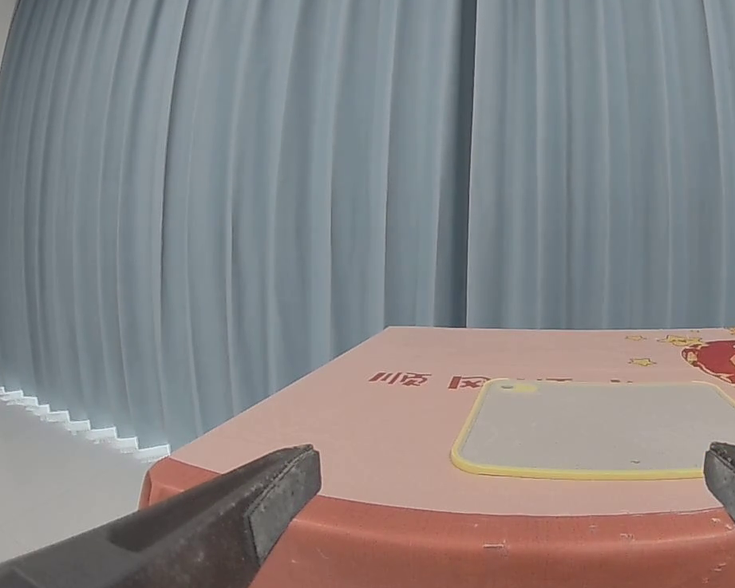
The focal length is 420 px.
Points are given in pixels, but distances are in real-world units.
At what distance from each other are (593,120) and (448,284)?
2.270 feet

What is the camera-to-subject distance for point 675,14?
2.977 ft

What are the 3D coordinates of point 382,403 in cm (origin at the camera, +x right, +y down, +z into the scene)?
(1.2, 10.7, 40.9)

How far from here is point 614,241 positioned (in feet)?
3.495

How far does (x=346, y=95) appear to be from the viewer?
52.27 inches

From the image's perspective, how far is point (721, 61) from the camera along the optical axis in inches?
33.75

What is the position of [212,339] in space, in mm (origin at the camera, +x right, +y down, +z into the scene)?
(-599, 177, 1630)

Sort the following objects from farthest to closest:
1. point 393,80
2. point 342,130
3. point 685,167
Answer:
point 342,130 > point 393,80 > point 685,167

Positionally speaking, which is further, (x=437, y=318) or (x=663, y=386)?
(x=437, y=318)

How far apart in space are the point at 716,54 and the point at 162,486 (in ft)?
5.289

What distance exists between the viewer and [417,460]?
0.290 metres

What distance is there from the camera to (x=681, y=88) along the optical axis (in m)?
0.933

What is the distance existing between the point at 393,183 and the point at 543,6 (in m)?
0.764

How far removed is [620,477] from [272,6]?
1801 millimetres

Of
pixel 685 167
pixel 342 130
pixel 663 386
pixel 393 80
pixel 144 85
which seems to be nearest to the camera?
pixel 663 386

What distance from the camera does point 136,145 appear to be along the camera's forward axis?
66.84 inches

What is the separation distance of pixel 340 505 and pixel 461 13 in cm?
142.1

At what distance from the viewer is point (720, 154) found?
2.933 ft

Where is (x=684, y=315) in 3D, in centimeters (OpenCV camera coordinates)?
(93.6, 8.7, 100.3)

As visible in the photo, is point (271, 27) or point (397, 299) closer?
point (397, 299)

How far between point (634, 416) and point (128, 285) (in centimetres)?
193.8

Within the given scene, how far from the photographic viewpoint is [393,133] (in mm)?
1267

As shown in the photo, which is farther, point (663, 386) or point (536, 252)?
point (536, 252)
